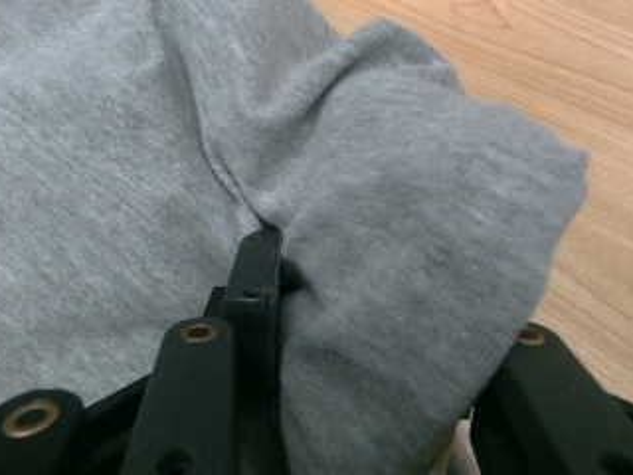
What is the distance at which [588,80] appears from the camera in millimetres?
139

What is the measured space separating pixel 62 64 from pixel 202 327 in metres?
0.096

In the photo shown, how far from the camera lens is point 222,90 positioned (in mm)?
103

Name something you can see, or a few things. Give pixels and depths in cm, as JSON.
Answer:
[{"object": "garment", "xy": [414, 248], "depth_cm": 6.8}]

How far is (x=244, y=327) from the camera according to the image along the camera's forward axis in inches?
2.86

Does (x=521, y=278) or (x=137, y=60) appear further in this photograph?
(x=137, y=60)

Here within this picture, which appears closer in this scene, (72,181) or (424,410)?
(424,410)

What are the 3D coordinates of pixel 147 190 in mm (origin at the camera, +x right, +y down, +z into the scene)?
(-42, -12, 105)

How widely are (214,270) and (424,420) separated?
0.055m

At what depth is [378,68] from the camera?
10.0 centimetres

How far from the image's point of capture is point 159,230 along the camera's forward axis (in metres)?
0.100

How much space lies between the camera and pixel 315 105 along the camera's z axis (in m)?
0.100

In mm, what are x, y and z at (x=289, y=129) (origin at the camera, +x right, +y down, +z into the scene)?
(-6, -25, 100)

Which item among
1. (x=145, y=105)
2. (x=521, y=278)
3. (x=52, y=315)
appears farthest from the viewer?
(x=145, y=105)

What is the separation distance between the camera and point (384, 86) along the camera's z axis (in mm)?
92

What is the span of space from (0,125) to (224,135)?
62 millimetres

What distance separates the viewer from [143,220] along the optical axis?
0.332 feet
